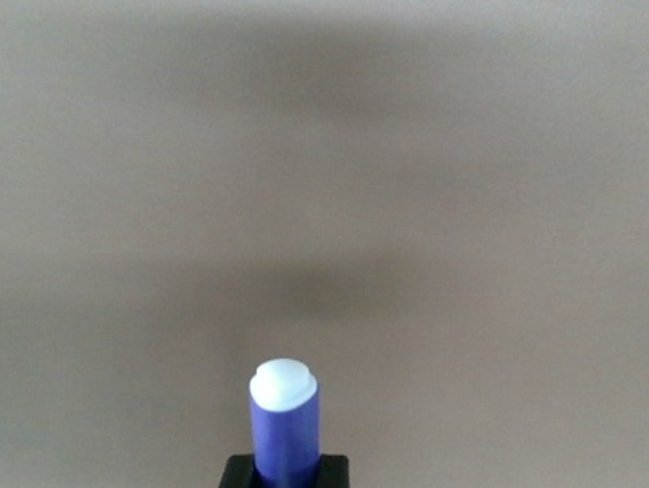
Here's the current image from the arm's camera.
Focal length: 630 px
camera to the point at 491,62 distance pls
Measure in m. 0.249 m.
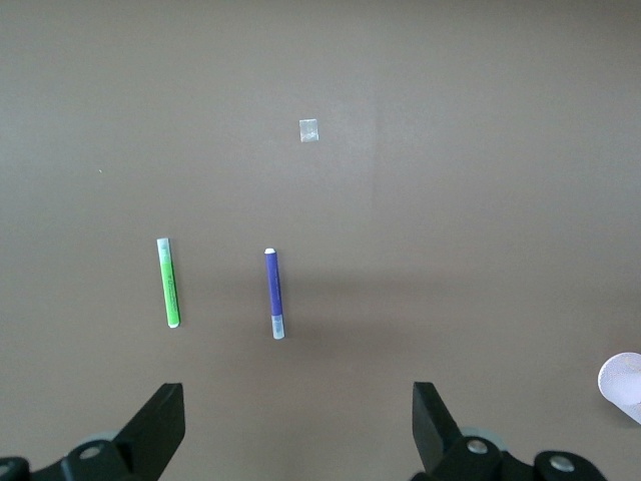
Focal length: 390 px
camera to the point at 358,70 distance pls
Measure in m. 0.523 m.
